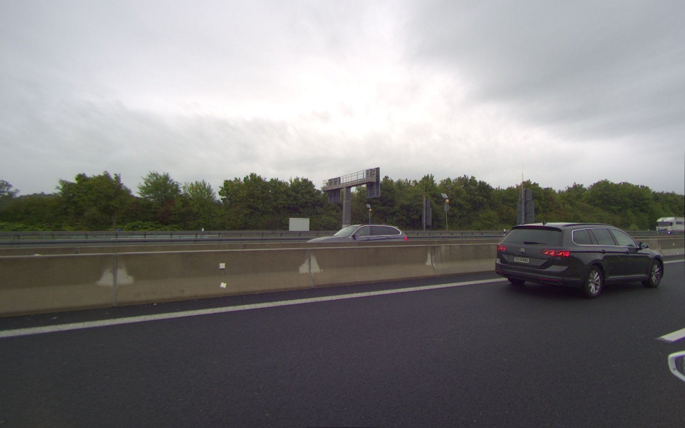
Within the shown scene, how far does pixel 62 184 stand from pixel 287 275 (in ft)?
243

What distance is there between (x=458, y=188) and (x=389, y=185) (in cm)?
1753

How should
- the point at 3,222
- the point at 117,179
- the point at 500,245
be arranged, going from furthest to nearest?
the point at 3,222 → the point at 117,179 → the point at 500,245

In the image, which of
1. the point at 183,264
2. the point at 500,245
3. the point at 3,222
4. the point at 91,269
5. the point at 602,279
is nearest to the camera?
the point at 91,269

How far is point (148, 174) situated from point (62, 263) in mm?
68539

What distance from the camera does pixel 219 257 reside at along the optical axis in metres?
6.62

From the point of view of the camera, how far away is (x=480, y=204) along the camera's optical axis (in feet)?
256

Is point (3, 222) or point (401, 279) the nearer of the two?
point (401, 279)

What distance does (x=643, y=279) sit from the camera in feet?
29.7

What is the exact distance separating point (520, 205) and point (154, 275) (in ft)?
130

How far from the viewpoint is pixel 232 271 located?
6750mm

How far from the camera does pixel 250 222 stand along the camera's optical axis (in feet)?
213

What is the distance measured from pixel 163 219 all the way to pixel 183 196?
17.6ft

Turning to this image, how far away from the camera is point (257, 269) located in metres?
7.00

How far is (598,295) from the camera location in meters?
6.99

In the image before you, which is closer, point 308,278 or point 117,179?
point 308,278

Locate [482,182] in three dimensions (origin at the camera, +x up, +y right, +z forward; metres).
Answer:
(7.48, 31.17, 79.56)

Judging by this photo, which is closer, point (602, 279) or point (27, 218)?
point (602, 279)

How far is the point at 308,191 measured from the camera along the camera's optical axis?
68410 mm

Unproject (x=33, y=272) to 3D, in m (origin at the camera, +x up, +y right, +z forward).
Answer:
(-0.80, -4.69, 5.28)

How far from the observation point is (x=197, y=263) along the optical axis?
645 centimetres

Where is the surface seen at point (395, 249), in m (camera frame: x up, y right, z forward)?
(-0.80, 1.27, 8.74)

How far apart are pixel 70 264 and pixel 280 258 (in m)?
3.42
